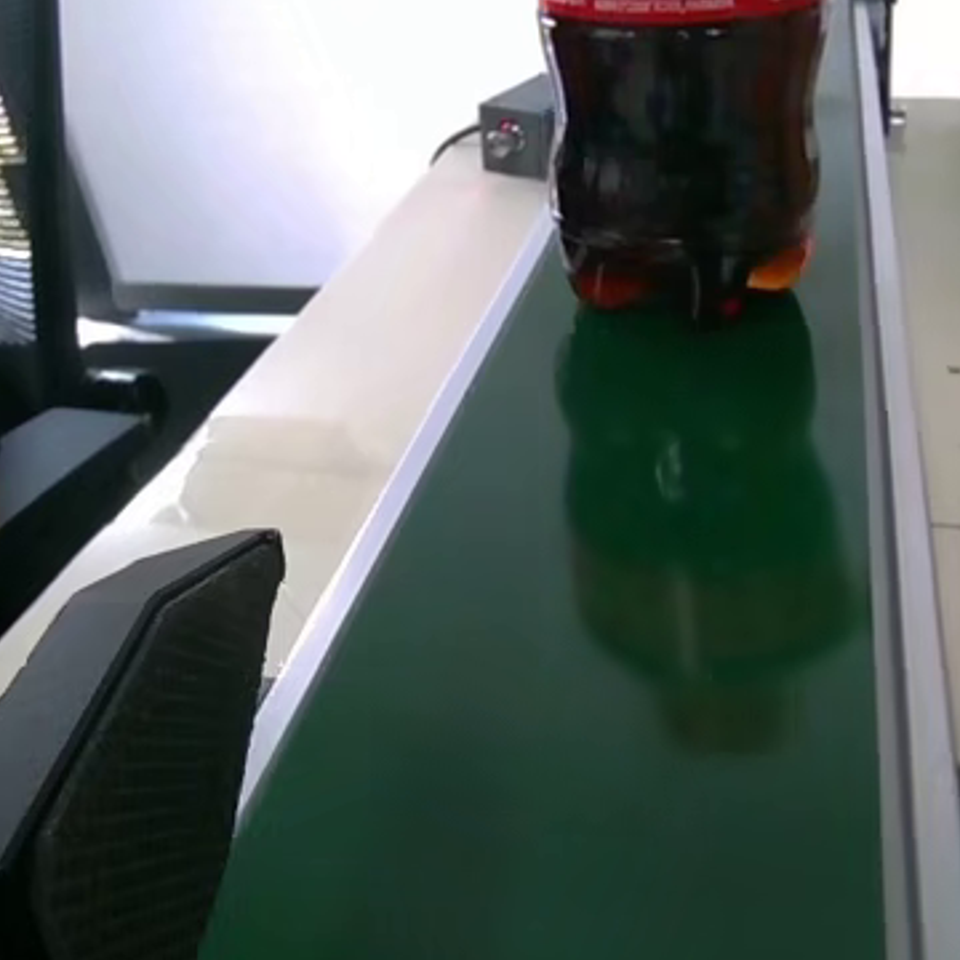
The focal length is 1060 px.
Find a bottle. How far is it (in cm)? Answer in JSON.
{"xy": [689, 52], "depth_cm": 18.9}
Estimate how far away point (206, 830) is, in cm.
7.9
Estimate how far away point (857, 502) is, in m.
0.180
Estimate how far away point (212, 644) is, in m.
0.083
